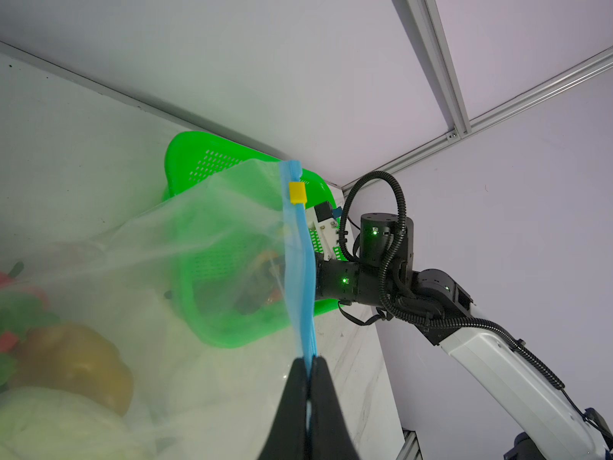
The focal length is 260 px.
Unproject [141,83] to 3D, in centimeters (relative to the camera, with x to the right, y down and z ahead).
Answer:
(-24.9, -20.7, 39.2)

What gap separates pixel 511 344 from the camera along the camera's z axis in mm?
313

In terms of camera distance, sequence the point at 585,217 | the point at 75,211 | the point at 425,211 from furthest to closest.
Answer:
the point at 425,211 → the point at 585,217 → the point at 75,211

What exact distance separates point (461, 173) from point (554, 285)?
0.329 metres

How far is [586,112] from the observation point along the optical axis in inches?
22.68

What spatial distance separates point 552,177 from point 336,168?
1.734 feet

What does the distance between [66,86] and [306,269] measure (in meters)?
0.426

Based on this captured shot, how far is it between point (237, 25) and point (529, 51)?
0.561 meters

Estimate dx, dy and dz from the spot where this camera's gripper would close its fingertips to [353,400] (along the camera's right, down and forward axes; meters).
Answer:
(0.106, 0.311, 0.494)

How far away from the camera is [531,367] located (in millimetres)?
306

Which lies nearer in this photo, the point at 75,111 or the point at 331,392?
the point at 331,392

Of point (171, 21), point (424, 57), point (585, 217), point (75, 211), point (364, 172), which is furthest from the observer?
point (364, 172)

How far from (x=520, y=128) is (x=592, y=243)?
29.6 cm

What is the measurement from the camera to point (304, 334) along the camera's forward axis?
90mm

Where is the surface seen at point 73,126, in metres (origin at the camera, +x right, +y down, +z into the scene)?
(-0.290, -0.120, 0.324)

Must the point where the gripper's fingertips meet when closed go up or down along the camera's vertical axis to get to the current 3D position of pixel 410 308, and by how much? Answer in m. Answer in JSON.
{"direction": "down", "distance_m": 0.043}

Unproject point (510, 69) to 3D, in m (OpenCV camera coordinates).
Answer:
(0.430, -0.317, 0.535)

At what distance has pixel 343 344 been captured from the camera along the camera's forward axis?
2.045ft

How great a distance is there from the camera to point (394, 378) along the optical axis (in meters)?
0.793

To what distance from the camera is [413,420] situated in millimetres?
762

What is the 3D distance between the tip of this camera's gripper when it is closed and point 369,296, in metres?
0.284

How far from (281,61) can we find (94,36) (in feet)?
0.789

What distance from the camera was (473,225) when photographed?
69.9cm

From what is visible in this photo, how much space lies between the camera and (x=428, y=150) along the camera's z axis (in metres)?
0.757

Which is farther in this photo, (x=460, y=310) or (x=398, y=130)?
(x=398, y=130)

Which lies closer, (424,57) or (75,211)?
(75,211)

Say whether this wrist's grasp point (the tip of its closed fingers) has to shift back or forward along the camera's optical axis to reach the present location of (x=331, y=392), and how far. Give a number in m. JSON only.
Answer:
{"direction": "back", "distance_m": 0.018}
